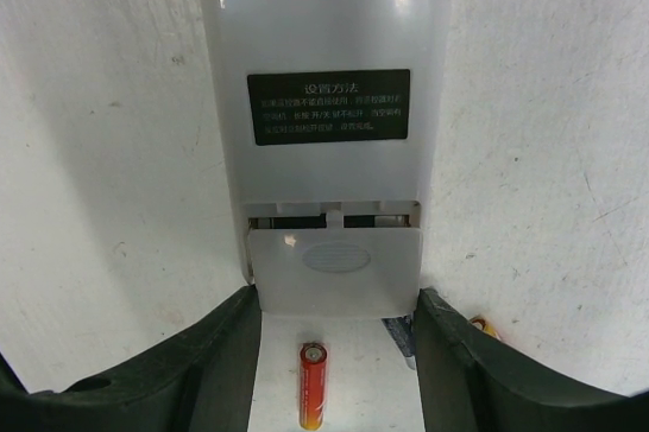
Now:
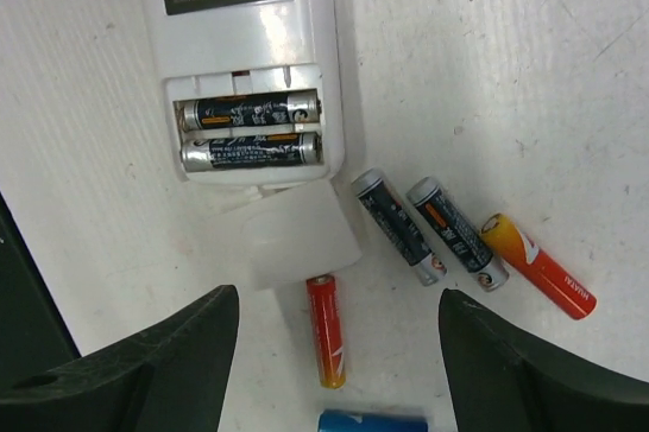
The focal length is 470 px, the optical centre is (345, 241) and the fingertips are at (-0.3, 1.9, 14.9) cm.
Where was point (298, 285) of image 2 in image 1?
[290, 352]
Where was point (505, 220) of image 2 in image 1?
[485, 320]
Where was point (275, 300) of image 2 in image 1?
[264, 362]
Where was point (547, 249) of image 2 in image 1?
[509, 340]
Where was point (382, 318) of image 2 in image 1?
[361, 378]
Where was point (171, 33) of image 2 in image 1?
[260, 162]
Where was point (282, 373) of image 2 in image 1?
[259, 412]
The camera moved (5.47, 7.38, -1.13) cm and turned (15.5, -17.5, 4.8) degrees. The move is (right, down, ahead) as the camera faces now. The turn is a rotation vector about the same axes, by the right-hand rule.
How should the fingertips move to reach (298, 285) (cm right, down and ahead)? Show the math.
In image 1: (290, 352)
Lens distortion: small
Corrected for the turn = (290, 352) rotated by (-15.5, 17.5, -4.8) degrees = (454, 502)
Parallax in y = 502 - 285 = 217 px
Pixels from centre = 502 - 241 = 261 px
Depth = (focal length * move down - pixels from centre * move ahead) / parallax = (470 * 7.38 - 261 * (-1.13)) / 217 = (3468.6 - (-294.93)) / 217 = 3763.53 / 217 = 17.3 cm
Right of the camera = (x - centre x) * depth / focal length = (298 - 345) * 17.3 / 470 = -1.7 cm
Down from the camera = (y - centre y) * depth / focal length = (285 - 241) * 17.3 / 470 = 1.6 cm
From the fingertips = (right, down, depth) - fingertips = (-1.7, 1.6, 17.3) - (-0.3, 1.9, 14.9) = (-1.4, -0.3, 2.4) cm
If I closed now, would that point be between the fingertips? no
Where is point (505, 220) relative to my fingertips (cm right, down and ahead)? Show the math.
In image 1: (485, 320)
Lens distortion: small
Corrected for the turn = (485, 320) rotated by (-15.5, 17.5, -4.8) degrees = (702, 465)
Parallax in y = 465 - 220 = 245 px
Pixels from centre = 465 - 241 = 224 px
Depth = (focal length * move down - pixels from centre * move ahead) / parallax = (470 * 7.38 - 224 * (-1.13)) / 245 = (3468.6 - (-253.12)) / 245 = 3721.72 / 245 = 15.2 cm
Right of the camera = (x - centre x) * depth / focal length = (505 - 345) * 15.2 / 470 = 5.2 cm
Down from the camera = (y - centre y) * depth / focal length = (220 - 241) * 15.2 / 470 = -0.7 cm
From the fingertips = (right, down, depth) - fingertips = (5.2, -0.7, 15.2) - (-0.3, 1.9, 14.9) = (5.5, -2.6, 0.3) cm
If I closed now, would that point be between the fingertips? no
